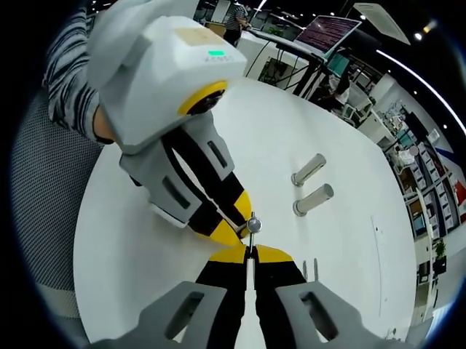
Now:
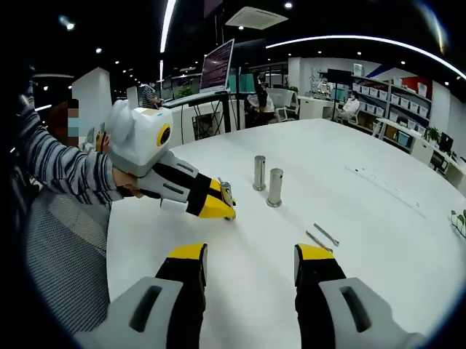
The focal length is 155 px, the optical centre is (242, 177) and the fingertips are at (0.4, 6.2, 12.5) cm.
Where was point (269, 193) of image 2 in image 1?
[304, 199]
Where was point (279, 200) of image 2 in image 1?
[305, 211]
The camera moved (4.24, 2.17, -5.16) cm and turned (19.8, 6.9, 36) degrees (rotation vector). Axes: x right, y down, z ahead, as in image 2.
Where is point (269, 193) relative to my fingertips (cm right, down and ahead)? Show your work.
Same point in image 1: (304, 199)
Lens distortion: too large to triangulate
Depth ≈ 25.2 cm
Right of the camera = (x − centre x) × depth / focal length = (269 − 242) × 25.2 / 155 = 4.4 cm
Down from the camera = (y − centre y) × depth / focal length = (193 − 177) × 25.2 / 155 = 2.6 cm
Offset = (right, down, depth) − fingertips = (4.4, 2.6, 25.2) − (0.4, 6.2, 12.5) = (4.0, -3.6, 12.7) cm
Between the fingers? no
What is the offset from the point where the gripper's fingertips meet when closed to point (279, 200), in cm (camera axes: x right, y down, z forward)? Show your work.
Same point in image 1: (305, 211)
Lens distortion: too large to triangulate
Depth ≈ 25.4 cm
Right of the camera = (x − centre x) × depth / focal length = (279 − 242) × 25.4 / 155 = 6.1 cm
Down from the camera = (y − centre y) × depth / focal length = (200 − 177) × 25.4 / 155 = 3.8 cm
Offset = (right, down, depth) − fingertips = (6.1, 3.8, 25.4) − (0.4, 6.2, 12.5) = (5.7, -2.4, 12.9) cm
Between the fingers? no
